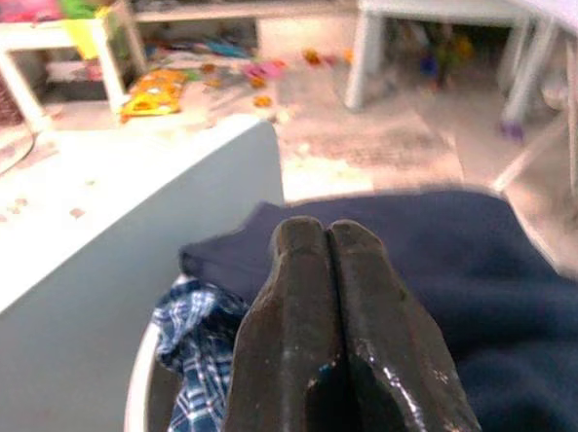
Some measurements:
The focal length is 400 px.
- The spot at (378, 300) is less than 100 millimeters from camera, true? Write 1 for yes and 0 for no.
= 1
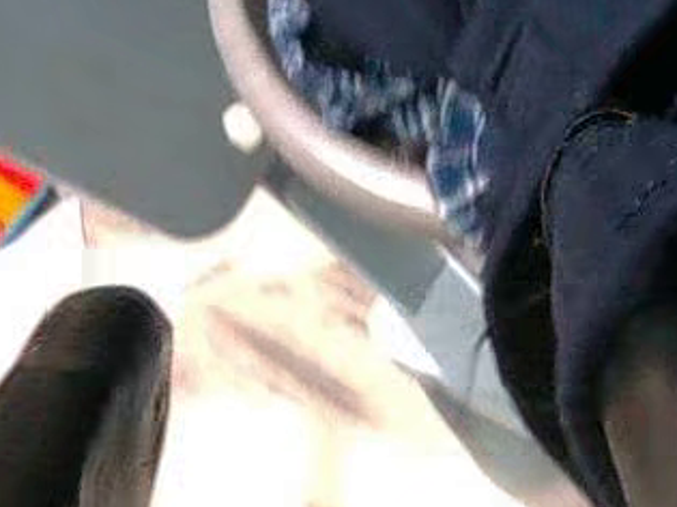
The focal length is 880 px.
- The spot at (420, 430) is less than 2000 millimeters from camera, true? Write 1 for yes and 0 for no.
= 1
